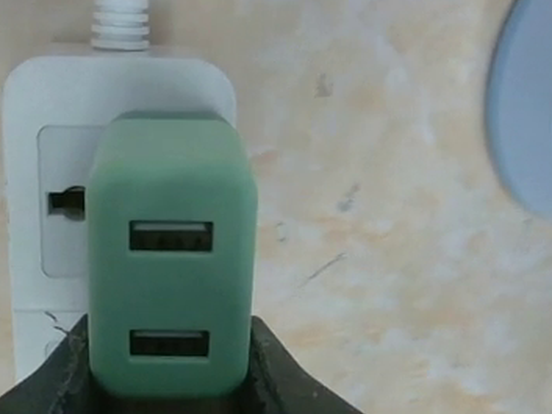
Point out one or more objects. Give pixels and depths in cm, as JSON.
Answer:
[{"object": "green USB plug", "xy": [171, 197], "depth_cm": 9.8}, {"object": "white power strip", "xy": [46, 236], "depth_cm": 13.2}]

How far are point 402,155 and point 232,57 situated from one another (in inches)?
2.71

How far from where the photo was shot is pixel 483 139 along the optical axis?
9.53 inches

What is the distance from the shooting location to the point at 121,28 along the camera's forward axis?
0.454 ft

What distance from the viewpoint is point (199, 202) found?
0.099 meters

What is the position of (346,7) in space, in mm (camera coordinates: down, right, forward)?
(-58, 20, 205)

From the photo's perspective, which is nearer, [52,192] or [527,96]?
[52,192]

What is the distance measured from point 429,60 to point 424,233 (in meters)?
0.059

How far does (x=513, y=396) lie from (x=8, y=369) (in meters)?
0.203

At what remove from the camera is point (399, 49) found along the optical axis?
0.217 meters

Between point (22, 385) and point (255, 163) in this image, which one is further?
point (255, 163)

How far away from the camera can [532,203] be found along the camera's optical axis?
0.808ft

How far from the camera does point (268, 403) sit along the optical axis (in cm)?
9.2

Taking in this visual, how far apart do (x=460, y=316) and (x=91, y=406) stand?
0.199 metres

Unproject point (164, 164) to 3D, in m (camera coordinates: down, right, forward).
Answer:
(-0.006, -0.016, 0.098)

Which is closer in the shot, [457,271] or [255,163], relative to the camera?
[255,163]

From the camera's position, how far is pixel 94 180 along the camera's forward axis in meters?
0.095

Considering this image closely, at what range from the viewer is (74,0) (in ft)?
0.561
